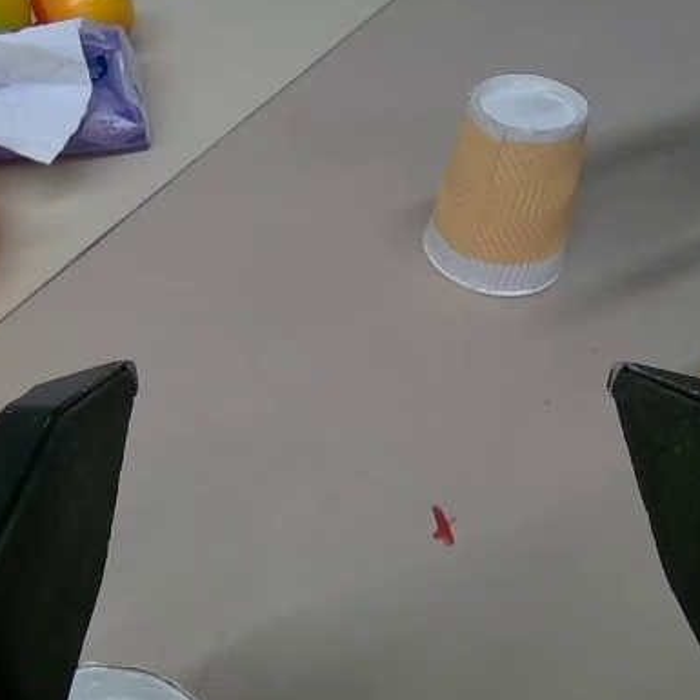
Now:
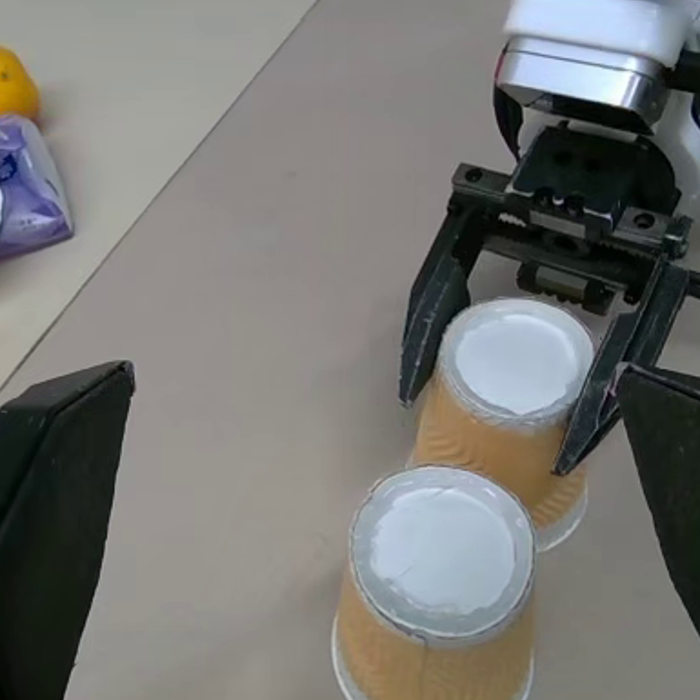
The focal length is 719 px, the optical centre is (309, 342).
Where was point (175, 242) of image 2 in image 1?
[251, 169]
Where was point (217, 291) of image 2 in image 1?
[288, 219]
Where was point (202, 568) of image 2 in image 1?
[241, 469]
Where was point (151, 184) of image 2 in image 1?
[234, 114]
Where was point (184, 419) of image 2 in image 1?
[240, 329]
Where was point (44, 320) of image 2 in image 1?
[111, 219]
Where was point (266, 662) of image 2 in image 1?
[296, 568]
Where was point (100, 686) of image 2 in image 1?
[122, 563]
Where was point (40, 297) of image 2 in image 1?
[110, 197]
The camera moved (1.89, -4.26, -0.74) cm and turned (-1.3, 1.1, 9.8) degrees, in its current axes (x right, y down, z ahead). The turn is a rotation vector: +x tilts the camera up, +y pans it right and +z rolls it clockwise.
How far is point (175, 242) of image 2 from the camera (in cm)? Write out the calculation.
Match in image 1: (251, 169)
Lens distortion: small
Corrected for the turn = (251, 169) rotated by (1.3, -1.1, -9.8) degrees = (207, 165)
Parallax in y = 165 - 242 = -77 px
Pixels from centre = 165 - 342 = -177 px
Depth = (focal length × move down - pixels from centre × move ahead) / parallax = (719 × (-4.26) - (-177) × (-0.74)) / (-77) = (-3062.94 - 130.98) / (-77) = -3193.92 / (-77) = 41.5 cm
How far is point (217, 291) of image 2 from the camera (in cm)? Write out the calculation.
Match in image 1: (288, 219)
Lens distortion: small
Corrected for the turn = (288, 219) rotated by (1.3, -1.1, -9.8) degrees = (252, 209)
Parallax in y = 209 - 291 = -82 px
Pixels from centre = 209 - 342 = -133 px
Depth = (focal length × move down - pixels from centre × move ahead) / parallax = (719 × (-4.26) - (-133) × (-0.74)) / (-82) = (-3062.94 - 98.42) / (-82) = -3161.36 / (-82) = 38.6 cm
